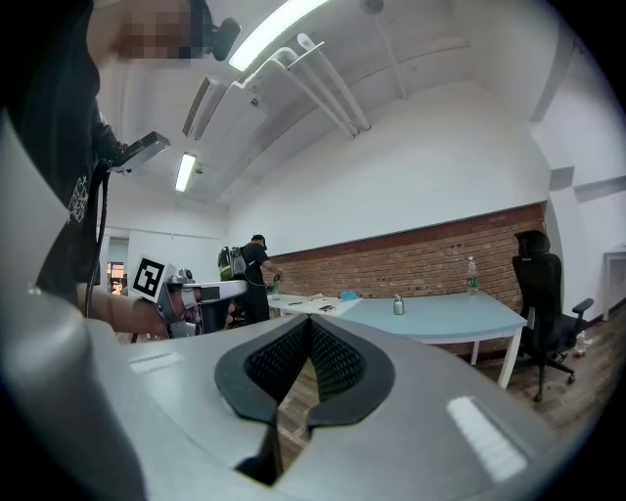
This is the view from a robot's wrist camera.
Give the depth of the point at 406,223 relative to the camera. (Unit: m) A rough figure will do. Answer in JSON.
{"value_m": 1.21}
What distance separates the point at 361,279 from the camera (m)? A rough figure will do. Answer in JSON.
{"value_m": 1.58}
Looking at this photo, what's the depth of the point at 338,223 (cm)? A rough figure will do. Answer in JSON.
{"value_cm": 166}
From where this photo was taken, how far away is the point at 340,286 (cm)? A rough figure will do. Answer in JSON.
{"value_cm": 174}
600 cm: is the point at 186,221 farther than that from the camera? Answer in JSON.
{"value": false}
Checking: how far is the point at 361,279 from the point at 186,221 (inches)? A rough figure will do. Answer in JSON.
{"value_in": 161}
